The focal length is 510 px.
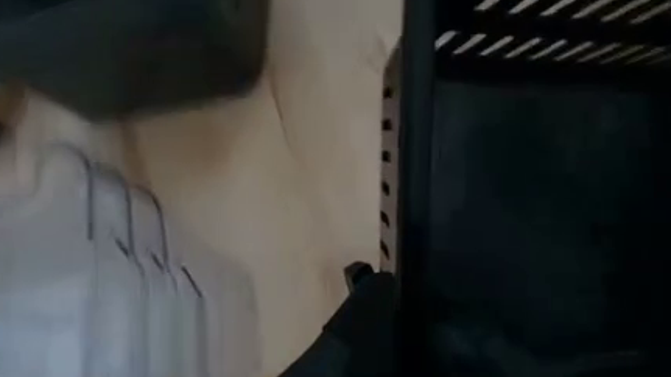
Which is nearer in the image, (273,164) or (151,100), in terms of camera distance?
(273,164)

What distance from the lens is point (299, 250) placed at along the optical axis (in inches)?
13.24

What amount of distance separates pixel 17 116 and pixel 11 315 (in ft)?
0.672

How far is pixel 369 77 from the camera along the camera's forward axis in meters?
0.372

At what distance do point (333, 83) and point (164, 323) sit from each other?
0.211 m

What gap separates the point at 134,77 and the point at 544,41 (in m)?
0.316

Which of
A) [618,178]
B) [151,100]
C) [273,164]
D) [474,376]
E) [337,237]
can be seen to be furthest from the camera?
[151,100]

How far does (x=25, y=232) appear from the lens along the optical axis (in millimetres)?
434

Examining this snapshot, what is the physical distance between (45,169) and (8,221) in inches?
2.17

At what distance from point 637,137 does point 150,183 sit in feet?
1.114

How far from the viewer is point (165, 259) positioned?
37.1 centimetres

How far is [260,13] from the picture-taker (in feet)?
1.374

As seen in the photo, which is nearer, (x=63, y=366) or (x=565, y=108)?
(x=565, y=108)

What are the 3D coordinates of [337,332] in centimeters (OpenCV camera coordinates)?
(0.0, 2.1, 7.3)

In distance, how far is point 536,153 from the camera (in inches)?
7.42

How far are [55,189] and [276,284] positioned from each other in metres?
0.238

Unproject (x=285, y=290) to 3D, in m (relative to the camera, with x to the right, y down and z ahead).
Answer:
(-0.032, 0.067, 0.329)

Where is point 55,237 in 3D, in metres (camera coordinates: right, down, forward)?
(-0.229, 0.041, 0.419)

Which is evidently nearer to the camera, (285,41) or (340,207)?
(340,207)

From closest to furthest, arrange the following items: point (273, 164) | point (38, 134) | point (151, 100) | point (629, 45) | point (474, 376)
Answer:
point (474, 376)
point (629, 45)
point (273, 164)
point (151, 100)
point (38, 134)

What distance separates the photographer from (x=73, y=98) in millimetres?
421

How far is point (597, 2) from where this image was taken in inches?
5.70

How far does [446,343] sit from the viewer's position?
0.229ft
